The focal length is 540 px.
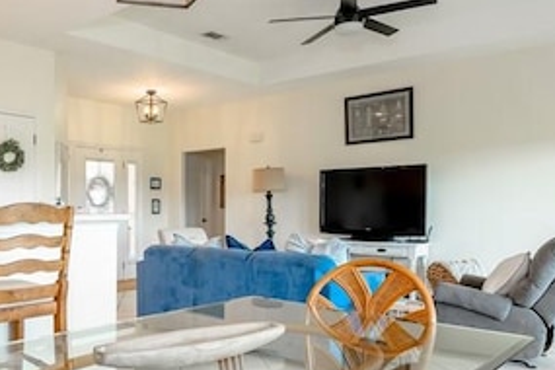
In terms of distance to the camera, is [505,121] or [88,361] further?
[505,121]

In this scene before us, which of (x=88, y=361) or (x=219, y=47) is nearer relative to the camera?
(x=88, y=361)

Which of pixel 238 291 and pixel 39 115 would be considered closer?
pixel 238 291

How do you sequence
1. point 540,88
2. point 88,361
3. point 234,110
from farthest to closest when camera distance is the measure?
point 234,110
point 540,88
point 88,361

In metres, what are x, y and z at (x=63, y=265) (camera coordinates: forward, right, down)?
(2.09, -0.89, 0.34)

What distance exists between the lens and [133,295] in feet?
19.7

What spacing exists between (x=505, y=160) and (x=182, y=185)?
418 cm

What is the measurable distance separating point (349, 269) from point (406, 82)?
4.61 m

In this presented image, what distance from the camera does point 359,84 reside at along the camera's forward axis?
6.62 m

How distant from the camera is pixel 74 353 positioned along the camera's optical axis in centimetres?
159

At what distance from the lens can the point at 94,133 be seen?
23.0 feet

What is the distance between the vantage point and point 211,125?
7740mm

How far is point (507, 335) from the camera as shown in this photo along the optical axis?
2.08 m

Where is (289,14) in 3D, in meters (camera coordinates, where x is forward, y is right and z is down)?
(5.09, 0.04, -1.50)

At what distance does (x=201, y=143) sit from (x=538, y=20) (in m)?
4.18

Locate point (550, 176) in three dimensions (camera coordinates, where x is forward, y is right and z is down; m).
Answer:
(5.62, 2.34, -0.04)

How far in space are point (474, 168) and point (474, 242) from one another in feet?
2.40

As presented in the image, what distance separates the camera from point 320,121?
6.85m

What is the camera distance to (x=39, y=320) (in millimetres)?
2514

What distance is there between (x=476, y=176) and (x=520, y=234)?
0.68 meters

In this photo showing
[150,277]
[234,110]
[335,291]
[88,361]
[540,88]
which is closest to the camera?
[88,361]

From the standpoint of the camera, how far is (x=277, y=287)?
3601 mm

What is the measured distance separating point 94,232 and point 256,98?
15.7ft
